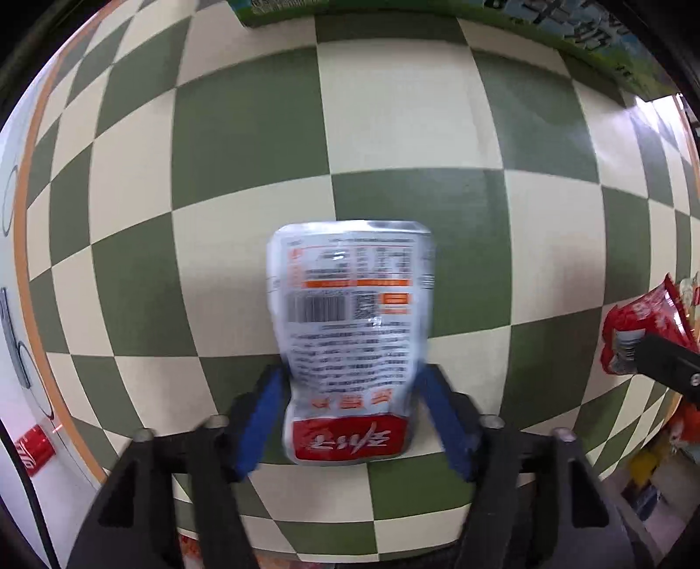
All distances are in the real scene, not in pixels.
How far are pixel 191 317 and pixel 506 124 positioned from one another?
0.179m

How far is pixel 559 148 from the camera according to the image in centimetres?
9.2

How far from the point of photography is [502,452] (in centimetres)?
5.6

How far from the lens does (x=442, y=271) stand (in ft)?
0.358

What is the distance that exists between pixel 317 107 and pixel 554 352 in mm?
173

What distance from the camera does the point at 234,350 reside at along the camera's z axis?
0.120 metres

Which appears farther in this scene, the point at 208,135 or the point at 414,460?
the point at 414,460

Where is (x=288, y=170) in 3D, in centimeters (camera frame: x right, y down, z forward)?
(-2.5, -5.2, 9.9)

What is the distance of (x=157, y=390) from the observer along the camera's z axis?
0.125 m

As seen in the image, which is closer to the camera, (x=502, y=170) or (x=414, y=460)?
(x=502, y=170)

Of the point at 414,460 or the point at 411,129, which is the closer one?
the point at 411,129

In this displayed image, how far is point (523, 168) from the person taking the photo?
0.097 metres

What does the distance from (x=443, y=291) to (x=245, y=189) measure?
0.095m

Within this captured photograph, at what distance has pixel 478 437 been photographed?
6.4cm

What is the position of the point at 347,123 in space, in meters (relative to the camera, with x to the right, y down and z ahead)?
(-0.001, -0.071, 0.094)

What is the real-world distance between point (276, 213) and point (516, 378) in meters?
0.146

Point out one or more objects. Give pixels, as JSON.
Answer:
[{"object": "silver snack pouch", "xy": [350, 333]}]

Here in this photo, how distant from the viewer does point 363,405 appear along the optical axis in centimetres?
11.6
